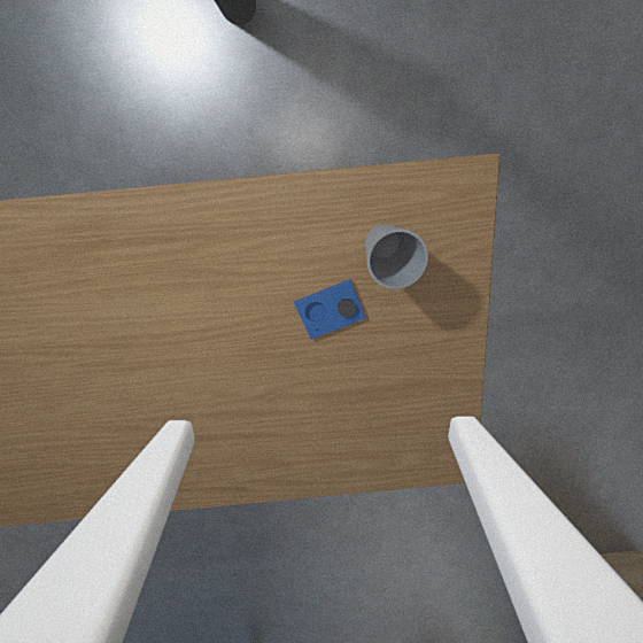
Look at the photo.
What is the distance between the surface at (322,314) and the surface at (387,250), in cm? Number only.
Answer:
12.5
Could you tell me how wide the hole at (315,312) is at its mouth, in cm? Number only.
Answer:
3.0
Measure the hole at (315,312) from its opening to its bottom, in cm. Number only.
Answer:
0.7
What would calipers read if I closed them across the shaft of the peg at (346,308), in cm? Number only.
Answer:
2.5
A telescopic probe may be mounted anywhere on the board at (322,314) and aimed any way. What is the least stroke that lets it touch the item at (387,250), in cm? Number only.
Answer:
4.1
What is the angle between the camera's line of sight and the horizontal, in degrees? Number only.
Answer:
67
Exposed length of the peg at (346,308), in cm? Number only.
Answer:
0.8
